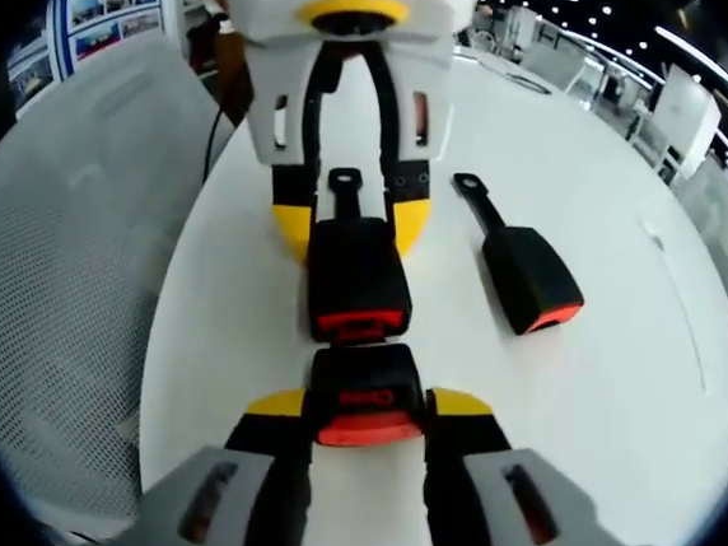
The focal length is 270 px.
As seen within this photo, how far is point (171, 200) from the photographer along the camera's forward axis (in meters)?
0.20

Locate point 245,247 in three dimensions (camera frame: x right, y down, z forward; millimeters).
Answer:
(-84, -18, 178)

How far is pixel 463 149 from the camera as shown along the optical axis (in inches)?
10.54

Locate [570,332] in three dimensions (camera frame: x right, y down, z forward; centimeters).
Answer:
(14.8, 4.3, 14.8)

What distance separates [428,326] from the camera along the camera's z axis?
15.0 centimetres

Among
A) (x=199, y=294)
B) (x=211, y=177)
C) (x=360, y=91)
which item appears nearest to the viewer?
(x=199, y=294)

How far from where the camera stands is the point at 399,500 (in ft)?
0.32

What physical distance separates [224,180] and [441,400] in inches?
9.85

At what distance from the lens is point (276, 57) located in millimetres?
85

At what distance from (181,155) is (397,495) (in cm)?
32.6

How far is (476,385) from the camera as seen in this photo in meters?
0.13

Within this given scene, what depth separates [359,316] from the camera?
0.13 metres

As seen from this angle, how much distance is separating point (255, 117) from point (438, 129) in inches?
3.53

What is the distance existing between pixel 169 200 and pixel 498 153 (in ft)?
1.18

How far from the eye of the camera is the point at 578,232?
0.21 m

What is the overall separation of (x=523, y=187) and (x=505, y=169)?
1.21 inches

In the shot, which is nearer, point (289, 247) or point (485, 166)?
point (289, 247)

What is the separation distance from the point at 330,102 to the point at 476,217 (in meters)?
0.28

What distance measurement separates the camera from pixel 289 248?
0.18 meters

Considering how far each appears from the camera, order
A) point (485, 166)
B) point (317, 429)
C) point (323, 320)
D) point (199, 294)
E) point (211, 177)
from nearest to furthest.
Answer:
point (317, 429) < point (323, 320) < point (199, 294) < point (211, 177) < point (485, 166)

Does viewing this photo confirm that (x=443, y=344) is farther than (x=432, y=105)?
Yes

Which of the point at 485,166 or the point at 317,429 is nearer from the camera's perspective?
the point at 317,429

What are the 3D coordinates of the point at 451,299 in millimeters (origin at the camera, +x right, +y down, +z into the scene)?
(54, 17, 161)
